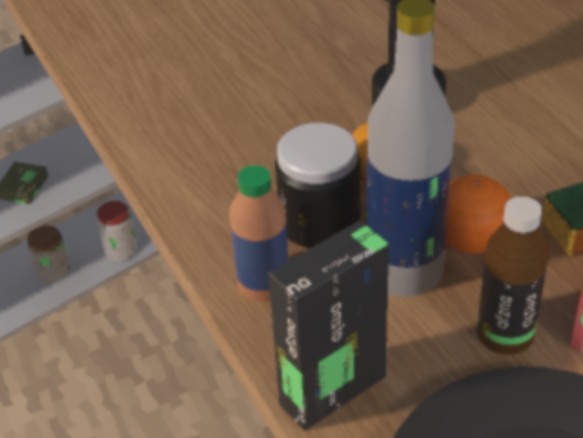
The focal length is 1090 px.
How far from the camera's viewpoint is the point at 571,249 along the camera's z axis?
3.538 ft

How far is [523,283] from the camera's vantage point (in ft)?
3.060

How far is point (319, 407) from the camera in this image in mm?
940

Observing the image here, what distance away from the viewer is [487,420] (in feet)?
3.073

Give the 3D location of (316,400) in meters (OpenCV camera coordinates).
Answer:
(0.021, 0.155, 0.930)

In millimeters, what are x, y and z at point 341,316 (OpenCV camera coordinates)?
(41, 79, 883)

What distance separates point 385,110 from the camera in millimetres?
931

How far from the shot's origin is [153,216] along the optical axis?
1155mm

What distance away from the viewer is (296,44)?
4.508 ft

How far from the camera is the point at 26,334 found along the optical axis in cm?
230.5

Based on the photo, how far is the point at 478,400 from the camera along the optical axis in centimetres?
94.7
